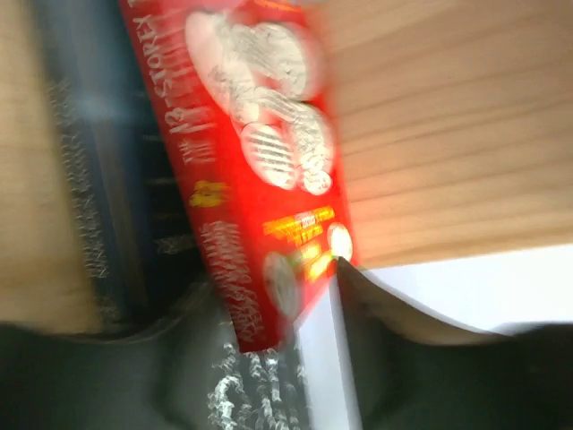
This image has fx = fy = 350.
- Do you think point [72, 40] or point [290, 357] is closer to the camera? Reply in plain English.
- It's point [72, 40].
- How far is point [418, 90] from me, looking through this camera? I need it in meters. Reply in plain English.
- It's roughly 0.198 m from the lens.
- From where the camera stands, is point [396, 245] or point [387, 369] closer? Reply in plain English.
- Point [387, 369] is closer.
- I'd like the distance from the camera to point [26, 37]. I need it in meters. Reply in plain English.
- Close to 0.114 m.
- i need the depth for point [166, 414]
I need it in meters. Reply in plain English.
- Roughly 0.071 m from the viewpoint.
